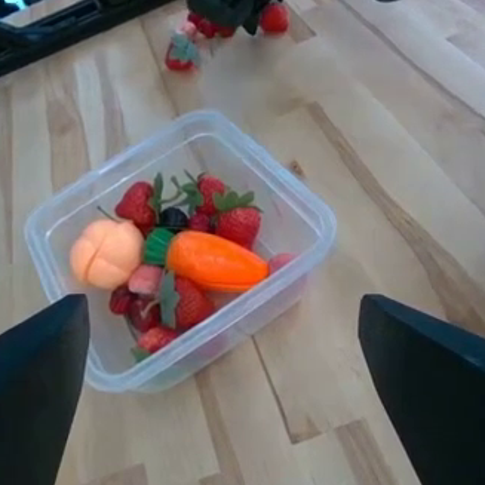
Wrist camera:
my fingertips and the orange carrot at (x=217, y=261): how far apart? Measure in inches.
It's 8.2 in.
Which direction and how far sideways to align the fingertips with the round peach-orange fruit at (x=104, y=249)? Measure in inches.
Close to 2.9 in to the left.
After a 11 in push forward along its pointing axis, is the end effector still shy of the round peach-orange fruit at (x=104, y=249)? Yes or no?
No.
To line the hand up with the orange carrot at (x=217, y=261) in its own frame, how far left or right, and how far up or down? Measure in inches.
It's 0.2 in to the right and 2.9 in down.
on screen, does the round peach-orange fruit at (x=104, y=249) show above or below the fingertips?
In the photo, the round peach-orange fruit at (x=104, y=249) is above the fingertips.
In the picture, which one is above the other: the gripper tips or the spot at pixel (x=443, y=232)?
In the picture, the spot at pixel (x=443, y=232) is above the gripper tips.
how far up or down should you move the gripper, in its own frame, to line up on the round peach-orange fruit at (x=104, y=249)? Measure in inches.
You'd move 2.9 in down.
